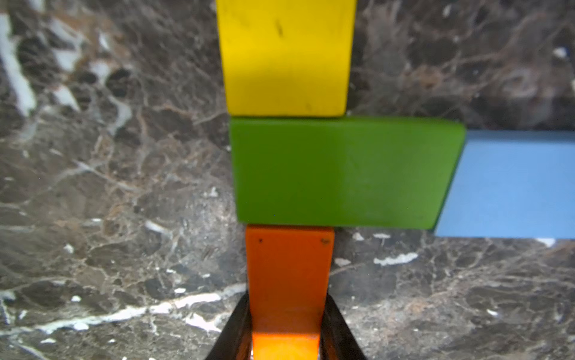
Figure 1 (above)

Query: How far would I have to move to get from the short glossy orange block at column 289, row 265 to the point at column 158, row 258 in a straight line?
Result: The vector from the short glossy orange block at column 289, row 265 to the point at column 158, row 258 has a length of 6 cm.
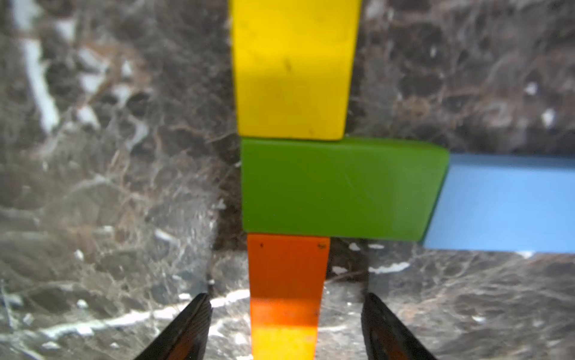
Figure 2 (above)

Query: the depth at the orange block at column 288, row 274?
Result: The z-distance from the camera to the orange block at column 288, row 274 is 7 cm.
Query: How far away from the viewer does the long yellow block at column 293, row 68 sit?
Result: The range from the camera to the long yellow block at column 293, row 68 is 5 cm.
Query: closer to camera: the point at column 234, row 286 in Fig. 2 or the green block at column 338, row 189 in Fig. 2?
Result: Of the point at column 234, row 286 in Fig. 2 and the green block at column 338, row 189 in Fig. 2, the lower depth value goes to the green block at column 338, row 189 in Fig. 2.
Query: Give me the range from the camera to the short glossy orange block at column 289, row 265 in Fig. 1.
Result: Seen from the camera, the short glossy orange block at column 289, row 265 in Fig. 1 lies at a depth of 7 cm.
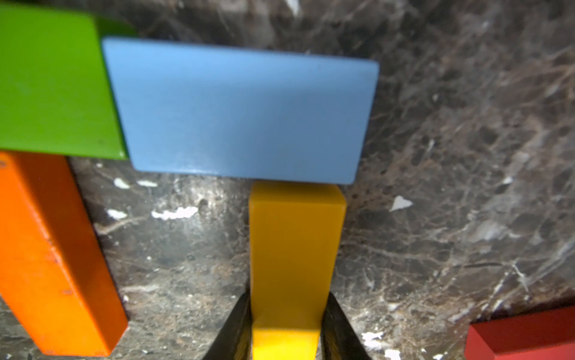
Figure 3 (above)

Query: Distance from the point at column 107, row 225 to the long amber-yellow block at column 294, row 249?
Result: Straight-line distance, the long amber-yellow block at column 294, row 249 to the point at column 107, row 225: 7 cm.
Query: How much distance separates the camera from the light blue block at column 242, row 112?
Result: The image puts the light blue block at column 242, row 112 at a depth of 5 cm.
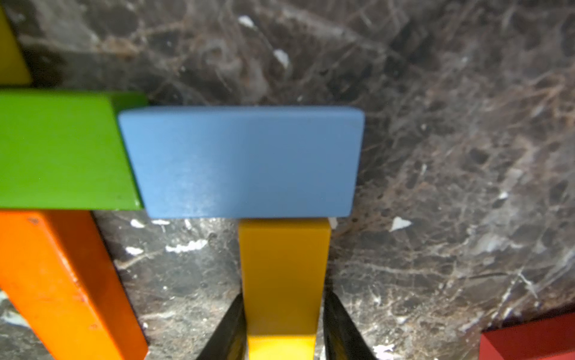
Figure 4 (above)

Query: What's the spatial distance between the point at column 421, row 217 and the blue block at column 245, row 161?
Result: Between the point at column 421, row 217 and the blue block at column 245, row 161, the distance is 7 cm.
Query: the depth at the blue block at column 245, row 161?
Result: Measured from the camera, the blue block at column 245, row 161 is 5 cm away.
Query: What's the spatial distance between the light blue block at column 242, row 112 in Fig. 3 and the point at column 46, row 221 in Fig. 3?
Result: A straight line from the light blue block at column 242, row 112 in Fig. 3 to the point at column 46, row 221 in Fig. 3 would be 7 cm long.
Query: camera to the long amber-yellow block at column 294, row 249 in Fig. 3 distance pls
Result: The z-distance from the camera to the long amber-yellow block at column 294, row 249 in Fig. 3 is 7 cm.
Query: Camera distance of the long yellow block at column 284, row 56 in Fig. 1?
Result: Looking through the camera, the long yellow block at column 284, row 56 in Fig. 1 is about 4 cm away.
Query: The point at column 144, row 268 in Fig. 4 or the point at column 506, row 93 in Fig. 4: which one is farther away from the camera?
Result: Between the point at column 506, row 93 in Fig. 4 and the point at column 144, row 268 in Fig. 4, the one that lies farther from the camera is the point at column 144, row 268 in Fig. 4.
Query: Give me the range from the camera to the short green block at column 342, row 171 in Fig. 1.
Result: The short green block at column 342, row 171 in Fig. 1 is at a depth of 5 cm.
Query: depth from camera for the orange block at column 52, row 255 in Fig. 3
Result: The image puts the orange block at column 52, row 255 in Fig. 3 at a depth of 7 cm.
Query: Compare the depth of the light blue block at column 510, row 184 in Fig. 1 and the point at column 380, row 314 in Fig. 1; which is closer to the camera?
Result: In the depth comparison of the light blue block at column 510, row 184 in Fig. 1 and the point at column 380, row 314 in Fig. 1, the closer one is the light blue block at column 510, row 184 in Fig. 1.
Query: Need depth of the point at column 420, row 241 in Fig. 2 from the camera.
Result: The z-distance from the camera to the point at column 420, row 241 in Fig. 2 is 7 cm.
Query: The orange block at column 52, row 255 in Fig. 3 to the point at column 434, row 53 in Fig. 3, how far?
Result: Going straight from the orange block at column 52, row 255 in Fig. 3 to the point at column 434, row 53 in Fig. 3 covers 13 cm.
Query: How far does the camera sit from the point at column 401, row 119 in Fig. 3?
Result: The range from the camera to the point at column 401, row 119 in Fig. 3 is 6 cm.
